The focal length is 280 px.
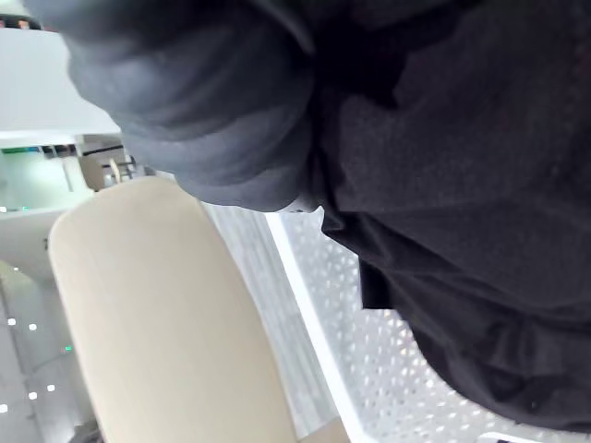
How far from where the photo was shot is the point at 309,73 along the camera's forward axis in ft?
0.233

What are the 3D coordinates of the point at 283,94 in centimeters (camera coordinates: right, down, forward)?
(-0.1, -3.4, 6.9)

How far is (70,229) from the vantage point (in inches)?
12.72

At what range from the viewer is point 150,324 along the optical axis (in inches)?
12.36

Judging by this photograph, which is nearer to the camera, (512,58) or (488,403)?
(512,58)

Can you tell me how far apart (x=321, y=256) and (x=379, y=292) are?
0.342ft

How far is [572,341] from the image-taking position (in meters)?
0.068

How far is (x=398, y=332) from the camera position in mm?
141

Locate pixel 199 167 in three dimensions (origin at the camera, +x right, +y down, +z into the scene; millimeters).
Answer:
(-25, -18, 80)

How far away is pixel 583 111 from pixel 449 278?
0.155 feet

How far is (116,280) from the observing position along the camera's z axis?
1.052ft

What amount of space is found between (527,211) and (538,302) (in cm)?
2.3

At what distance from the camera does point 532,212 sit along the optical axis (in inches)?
2.51

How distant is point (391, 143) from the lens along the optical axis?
0.235 feet

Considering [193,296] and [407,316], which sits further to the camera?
[193,296]

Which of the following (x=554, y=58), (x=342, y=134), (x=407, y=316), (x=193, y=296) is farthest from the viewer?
(x=193, y=296)

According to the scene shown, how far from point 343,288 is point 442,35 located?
0.586 feet

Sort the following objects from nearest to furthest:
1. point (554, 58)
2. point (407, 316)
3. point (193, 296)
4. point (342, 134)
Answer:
point (554, 58), point (342, 134), point (407, 316), point (193, 296)

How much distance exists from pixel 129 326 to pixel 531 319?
0.348 metres

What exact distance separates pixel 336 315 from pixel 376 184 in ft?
0.505

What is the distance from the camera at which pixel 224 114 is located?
67 mm

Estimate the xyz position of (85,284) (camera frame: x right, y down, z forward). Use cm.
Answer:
(-22.9, 6.0, 31.6)

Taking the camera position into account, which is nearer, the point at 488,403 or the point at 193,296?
the point at 488,403
